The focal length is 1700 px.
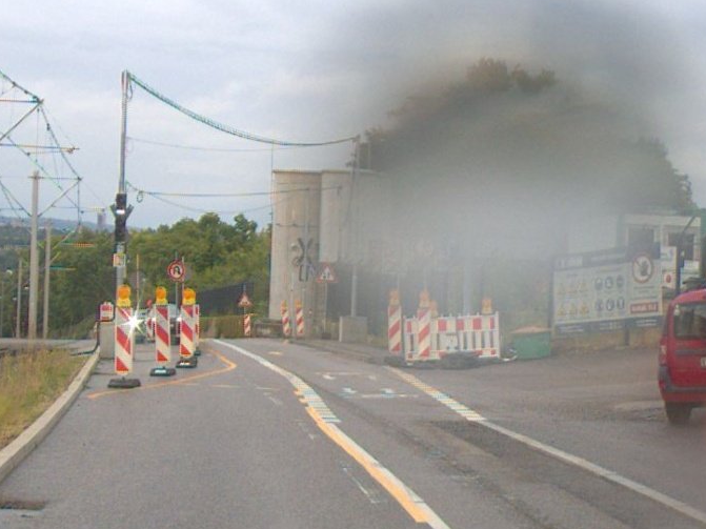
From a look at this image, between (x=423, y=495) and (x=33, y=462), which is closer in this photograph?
(x=423, y=495)

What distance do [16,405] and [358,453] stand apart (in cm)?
553

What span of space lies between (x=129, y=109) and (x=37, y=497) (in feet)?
96.1

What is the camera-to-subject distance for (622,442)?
749 inches

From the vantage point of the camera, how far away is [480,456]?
17.4 meters

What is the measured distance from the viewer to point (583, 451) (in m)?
17.5

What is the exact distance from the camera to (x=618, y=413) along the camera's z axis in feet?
78.6

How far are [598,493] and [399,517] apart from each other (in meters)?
2.45

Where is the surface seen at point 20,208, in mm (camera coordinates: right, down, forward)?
(-15358, -2463, 78289)

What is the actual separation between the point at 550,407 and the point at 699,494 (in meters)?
11.9

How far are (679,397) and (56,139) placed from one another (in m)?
40.9

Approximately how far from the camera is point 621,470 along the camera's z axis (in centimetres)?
1574

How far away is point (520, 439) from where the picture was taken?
62.2 feet

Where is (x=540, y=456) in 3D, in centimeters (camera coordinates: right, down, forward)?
(192, 188, 1737)

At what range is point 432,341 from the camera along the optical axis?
37520mm

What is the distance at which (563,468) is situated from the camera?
16.1 meters

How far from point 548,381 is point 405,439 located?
503 inches

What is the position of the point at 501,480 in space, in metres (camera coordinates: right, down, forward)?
(1.34, 1.85, 15.24)

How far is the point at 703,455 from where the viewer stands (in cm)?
1752
